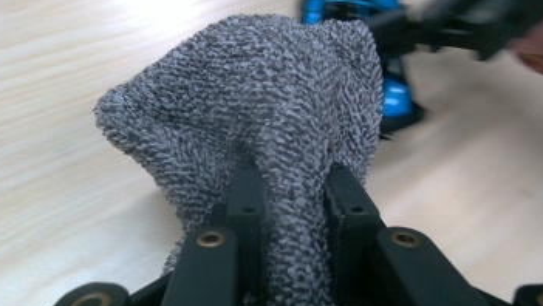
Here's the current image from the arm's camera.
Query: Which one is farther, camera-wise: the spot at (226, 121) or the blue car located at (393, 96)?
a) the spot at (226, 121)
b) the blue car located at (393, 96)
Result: b
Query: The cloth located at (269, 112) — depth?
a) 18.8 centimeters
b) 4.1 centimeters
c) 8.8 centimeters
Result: c
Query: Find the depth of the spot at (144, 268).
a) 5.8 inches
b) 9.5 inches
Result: a
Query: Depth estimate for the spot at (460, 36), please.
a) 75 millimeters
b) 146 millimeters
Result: b
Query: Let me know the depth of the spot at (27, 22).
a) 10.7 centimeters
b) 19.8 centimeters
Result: b
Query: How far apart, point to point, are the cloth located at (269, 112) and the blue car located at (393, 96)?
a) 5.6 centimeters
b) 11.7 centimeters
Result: b
